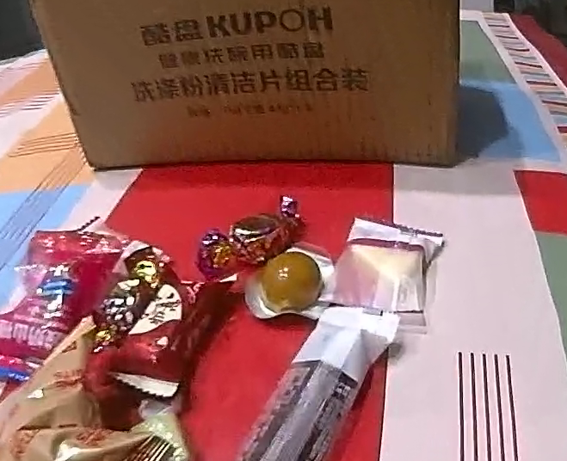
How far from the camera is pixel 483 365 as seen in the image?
0.18 meters

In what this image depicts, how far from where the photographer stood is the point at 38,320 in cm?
20.3

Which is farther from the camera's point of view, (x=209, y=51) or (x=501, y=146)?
(x=501, y=146)

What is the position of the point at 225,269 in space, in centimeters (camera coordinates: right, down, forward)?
(-2.6, 1.8, 24.1)

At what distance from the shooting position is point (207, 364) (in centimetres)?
20.0

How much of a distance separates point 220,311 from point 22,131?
1.121 feet

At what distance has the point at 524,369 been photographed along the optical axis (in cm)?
18.1

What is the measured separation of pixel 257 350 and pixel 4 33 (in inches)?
75.62

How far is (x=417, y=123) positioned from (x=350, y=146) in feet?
0.14

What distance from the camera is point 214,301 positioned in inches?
8.40

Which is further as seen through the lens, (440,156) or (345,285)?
(440,156)

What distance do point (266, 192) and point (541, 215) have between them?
0.15 metres

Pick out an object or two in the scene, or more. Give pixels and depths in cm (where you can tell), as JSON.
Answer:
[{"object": "clear packet", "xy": [385, 271]}, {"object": "round yellow sweet", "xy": [295, 279], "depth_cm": 21.6}, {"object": "long dark bar", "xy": [304, 426], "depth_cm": 15.6}, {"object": "gold biscuit bag", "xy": [63, 443], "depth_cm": 13.2}]

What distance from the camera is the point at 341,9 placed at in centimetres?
25.1

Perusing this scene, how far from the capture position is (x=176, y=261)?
25.4 cm

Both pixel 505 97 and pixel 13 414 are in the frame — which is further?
pixel 505 97

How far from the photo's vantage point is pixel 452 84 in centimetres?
26.5

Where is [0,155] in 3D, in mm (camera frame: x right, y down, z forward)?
(-242, -75, 414)
